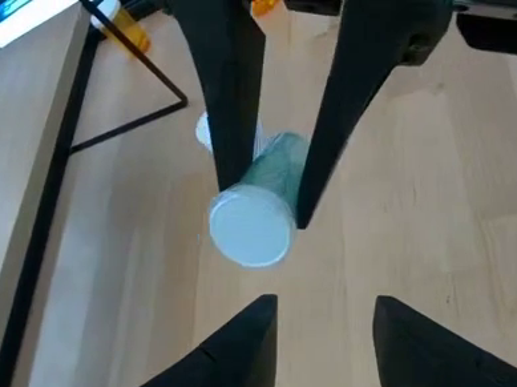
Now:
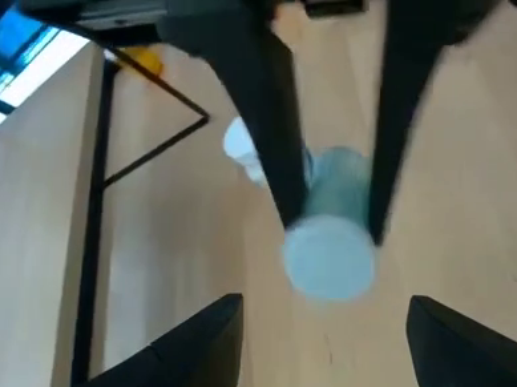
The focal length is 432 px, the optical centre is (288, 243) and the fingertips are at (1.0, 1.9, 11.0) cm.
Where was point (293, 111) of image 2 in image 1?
[255, 90]
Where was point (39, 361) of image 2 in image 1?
out of view
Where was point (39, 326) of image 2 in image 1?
out of view
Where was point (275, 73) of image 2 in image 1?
[242, 49]
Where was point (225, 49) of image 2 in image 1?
[198, 15]
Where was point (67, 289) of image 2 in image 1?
[12, 249]
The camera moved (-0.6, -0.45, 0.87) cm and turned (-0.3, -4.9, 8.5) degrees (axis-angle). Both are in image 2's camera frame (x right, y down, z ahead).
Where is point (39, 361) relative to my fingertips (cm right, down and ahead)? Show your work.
Match in image 1: out of view, so can't triangulate
Depth by eye ≈ 28.1 cm
Right of the camera ≈ -16.4 cm
Down from the camera ≈ 7.8 cm
From the fingertips = (right, down, depth) − fingertips = (-16.4, 7.8, 28.1) − (1.0, 1.9, 11.0) = (-17.4, 5.9, 17.1) cm
Between the fingers? no
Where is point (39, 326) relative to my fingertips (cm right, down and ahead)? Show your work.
Match in image 1: out of view, so can't triangulate
Depth by eye ≈ 29.3 cm
Right of the camera ≈ -17.1 cm
Down from the camera ≈ 5.7 cm
From the fingertips = (right, down, depth) − fingertips = (-17.1, 5.7, 29.3) − (1.0, 1.9, 11.0) = (-18.1, 3.8, 18.3) cm
Between the fingers? no
